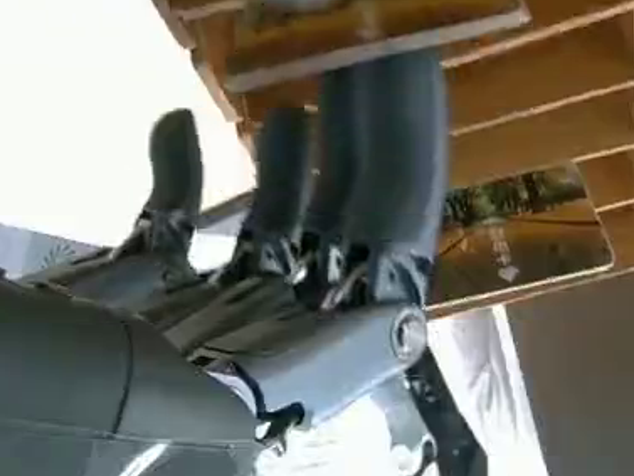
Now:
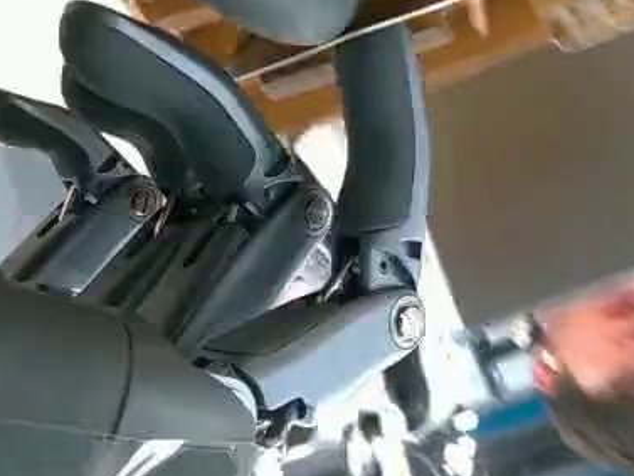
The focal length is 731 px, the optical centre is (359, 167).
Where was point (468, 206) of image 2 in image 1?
[585, 406]
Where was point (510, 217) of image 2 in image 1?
out of view
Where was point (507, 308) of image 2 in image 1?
out of view
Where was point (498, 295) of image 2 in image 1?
out of view
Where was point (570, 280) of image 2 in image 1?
out of view
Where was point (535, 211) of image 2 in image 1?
out of view
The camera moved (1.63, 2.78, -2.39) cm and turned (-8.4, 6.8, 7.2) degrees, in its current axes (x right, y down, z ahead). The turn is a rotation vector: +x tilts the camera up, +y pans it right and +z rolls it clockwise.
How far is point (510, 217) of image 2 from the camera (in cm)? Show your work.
In image 1: out of view, so can't triangulate
Estimated depth ≈ 37.2 cm
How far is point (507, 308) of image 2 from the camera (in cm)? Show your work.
In image 1: out of view, so can't triangulate
Estimated depth ≈ 35.7 cm
